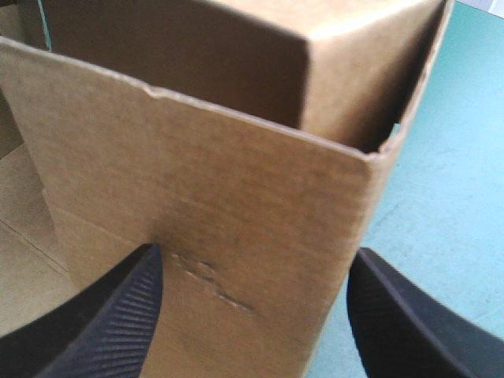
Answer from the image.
(1) In the gripper's own frame, where vertically is the box near (256,205) compared with the gripper's line of pointing in mm? Say it as you would aloud.
Solution: thirty-two millimetres up
